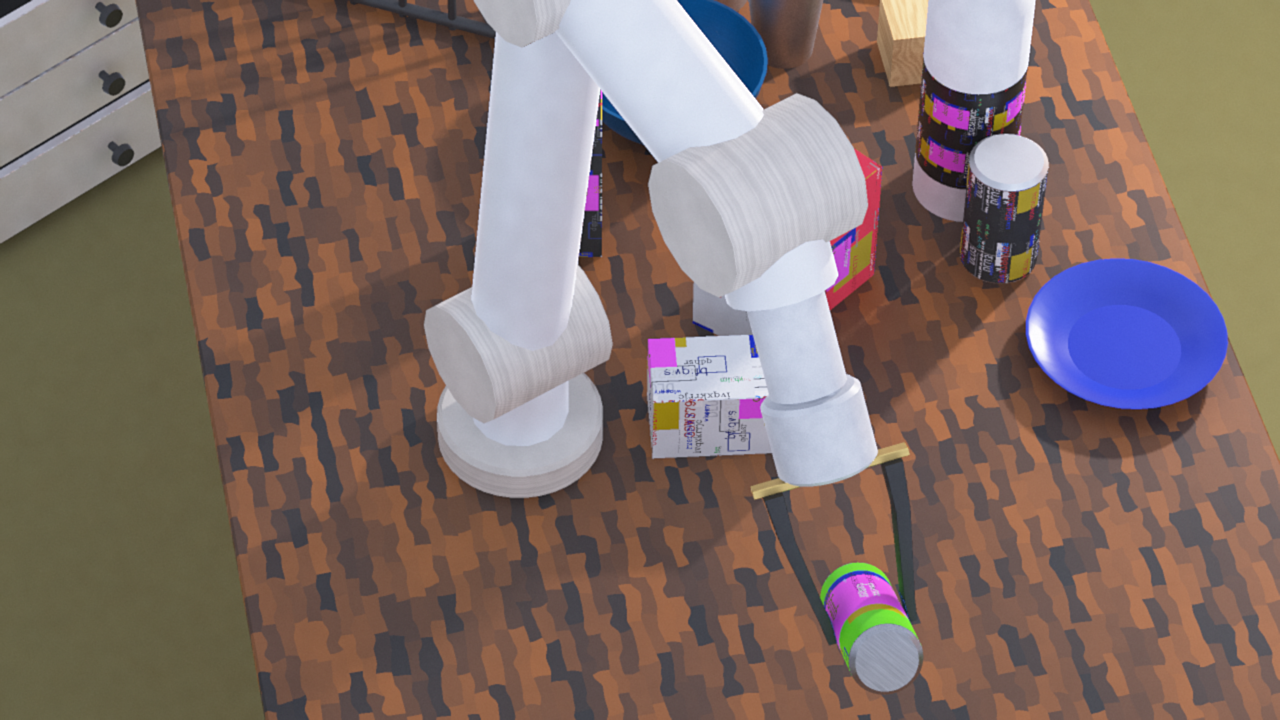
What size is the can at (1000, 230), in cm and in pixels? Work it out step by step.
Real size: about 13.2 cm
Edge pixels: (995, 283), (1011, 135)
Size in the image = sqrt((1011 - 995)^2 + (283 - 135)^2) = 149 px
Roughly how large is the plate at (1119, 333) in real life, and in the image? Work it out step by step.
Real size: about 16.7 cm
Edge pixels: (1026, 333), (1226, 333)
Size in the image = 1226 - 1026 = 200 px
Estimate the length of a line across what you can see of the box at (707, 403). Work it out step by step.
Real size: about 9.6 cm
Edge pixels: (705, 337), (710, 455)
Size in the image = sqrt((710 - 705)^2 + (455 - 337)^2) = 118 px
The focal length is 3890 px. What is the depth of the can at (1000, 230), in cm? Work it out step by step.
Depth = focal length * real size / size in the image = 3890 * 13.2 / 149 = 344.6 cm
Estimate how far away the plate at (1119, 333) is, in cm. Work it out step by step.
Depth = focal length * real size / size in the image = 3890 * 16.7 / 200 = 324.8 cm
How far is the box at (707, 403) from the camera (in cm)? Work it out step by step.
Depth = focal length * real size / size in the image = 3890 * 9.6 / 118 = 316.5 cm
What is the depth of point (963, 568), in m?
3.107
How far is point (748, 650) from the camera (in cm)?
305.1
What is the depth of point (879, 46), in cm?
349.4
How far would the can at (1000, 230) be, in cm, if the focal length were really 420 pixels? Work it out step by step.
Depth = focal length * real size / size in the image = 420 * 13.2 / 149 = 37.2 cm
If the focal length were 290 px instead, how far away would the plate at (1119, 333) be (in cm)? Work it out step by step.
Depth = focal length * real size / size in the image = 290 * 16.7 / 200 = 24.2 cm
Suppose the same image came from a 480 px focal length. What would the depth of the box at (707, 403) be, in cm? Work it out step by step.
Depth = focal length * real size / size in the image = 480 * 9.6 / 118 = 39.1 cm
